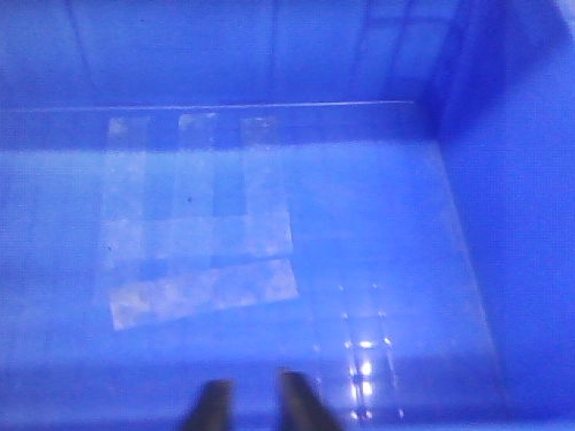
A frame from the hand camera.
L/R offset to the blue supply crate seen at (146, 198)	78 millimetres left
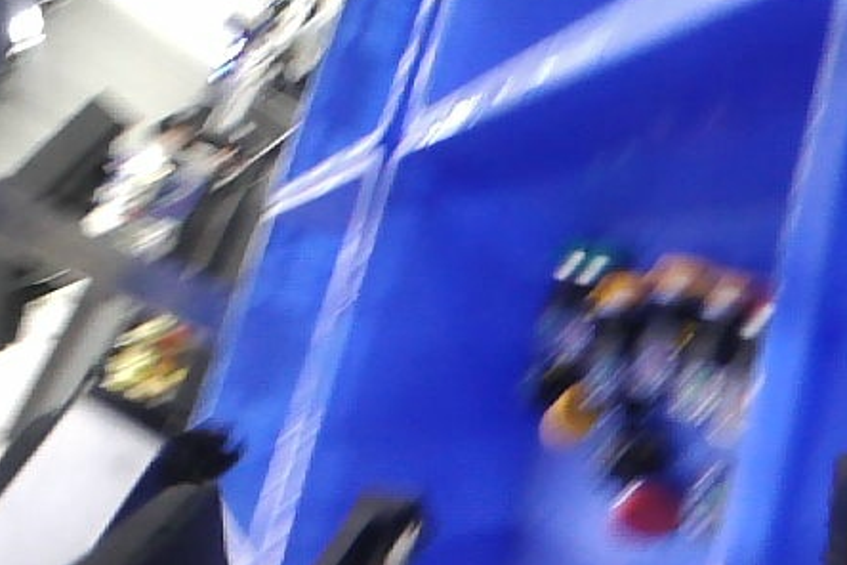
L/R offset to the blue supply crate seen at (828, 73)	82 millimetres right
